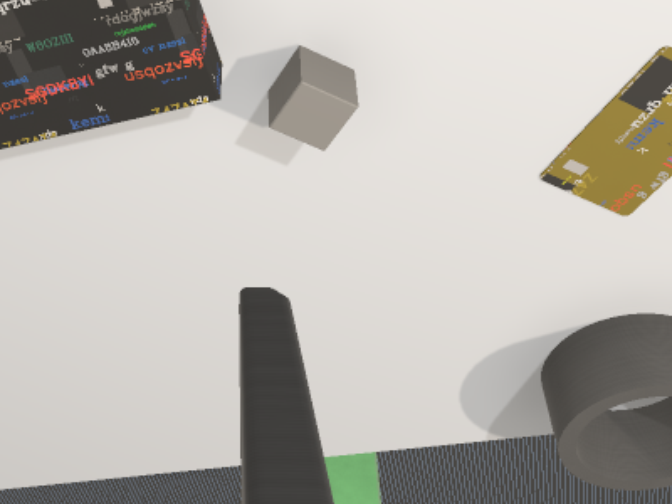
Estimate the true distance between the spot at (664,402) and the cube near (313,98).
0.320 meters
Camera-to-card near (647,131) range?
0.508 meters
The cube near (313,98) is how far from the camera?
0.449 meters
